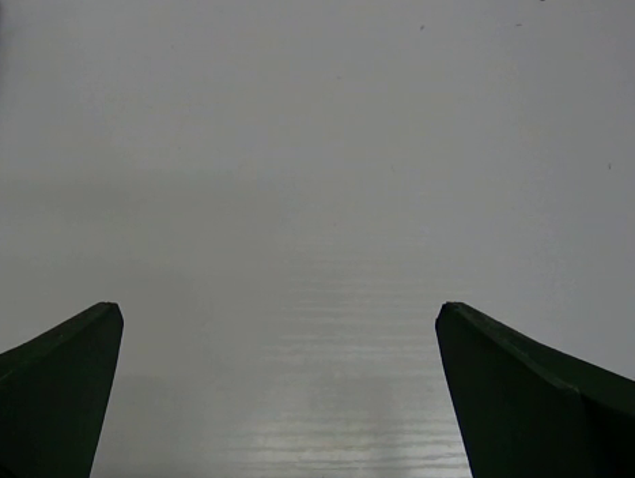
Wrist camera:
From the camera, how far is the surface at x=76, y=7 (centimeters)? about 31 centimeters
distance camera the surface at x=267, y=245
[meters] about 0.24 meters
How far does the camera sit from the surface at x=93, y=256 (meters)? about 0.24 meters
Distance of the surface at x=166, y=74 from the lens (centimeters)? about 29 centimeters
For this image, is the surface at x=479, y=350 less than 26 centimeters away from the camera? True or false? true
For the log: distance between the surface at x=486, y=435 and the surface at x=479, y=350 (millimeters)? about 18 millimeters
